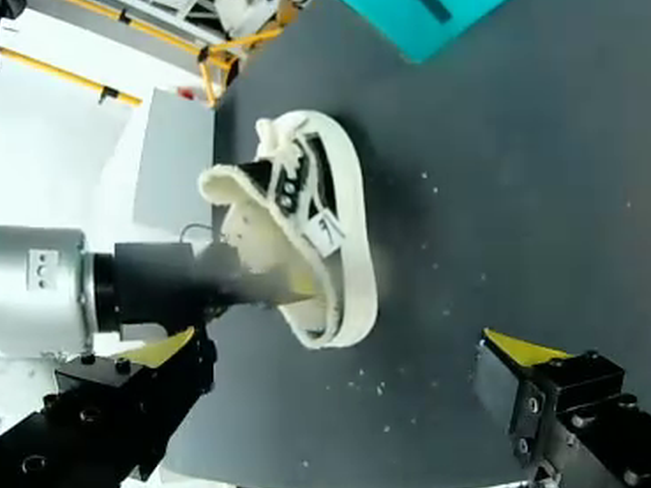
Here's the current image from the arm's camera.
depth to the point at (154, 335): 9.3 inches
depth to the shoe at (314, 205): 13.0 inches
depth to the point at (106, 29): 67.5 inches
depth to the point at (419, 273): 12.1 inches
